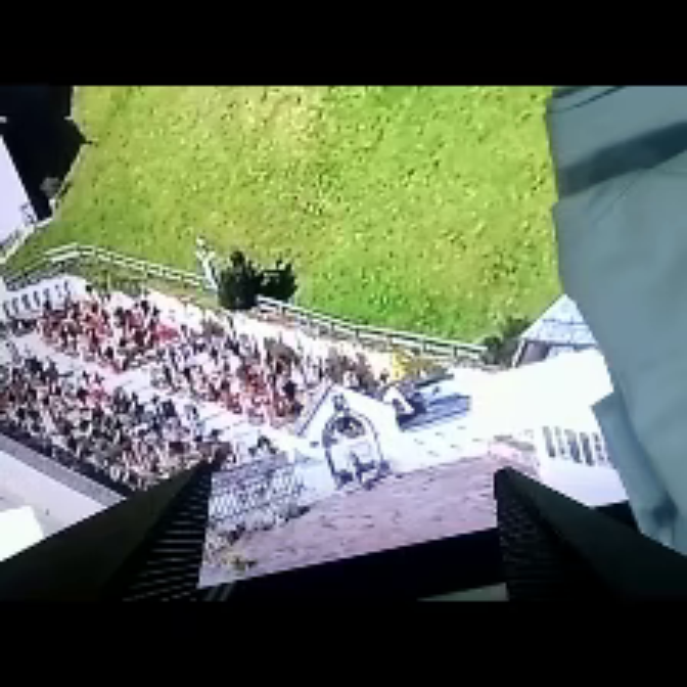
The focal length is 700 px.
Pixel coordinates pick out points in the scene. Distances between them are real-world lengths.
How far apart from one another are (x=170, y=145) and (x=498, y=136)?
0.17 m

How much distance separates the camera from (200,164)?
36.8 cm

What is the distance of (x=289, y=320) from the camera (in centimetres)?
39.0

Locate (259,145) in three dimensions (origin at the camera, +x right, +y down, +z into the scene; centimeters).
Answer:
(-2.0, -12.2, 36.2)

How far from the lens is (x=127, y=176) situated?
0.38m

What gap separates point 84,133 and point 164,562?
11.75 inches

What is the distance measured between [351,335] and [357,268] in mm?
37

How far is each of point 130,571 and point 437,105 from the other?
0.979 feet

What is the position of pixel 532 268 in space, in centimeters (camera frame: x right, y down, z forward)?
(12.1, -5.9, 36.5)

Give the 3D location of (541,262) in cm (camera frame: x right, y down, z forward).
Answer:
(12.5, -6.2, 36.3)

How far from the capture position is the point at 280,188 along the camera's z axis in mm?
368

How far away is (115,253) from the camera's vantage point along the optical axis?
1.275 ft

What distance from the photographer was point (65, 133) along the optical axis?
37.1cm

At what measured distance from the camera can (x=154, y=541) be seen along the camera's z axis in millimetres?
131

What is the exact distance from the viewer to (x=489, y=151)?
35.0cm

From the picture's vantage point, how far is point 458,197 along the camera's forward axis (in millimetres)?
359

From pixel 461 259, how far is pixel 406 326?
1.80 inches

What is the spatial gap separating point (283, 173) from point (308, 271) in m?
0.05
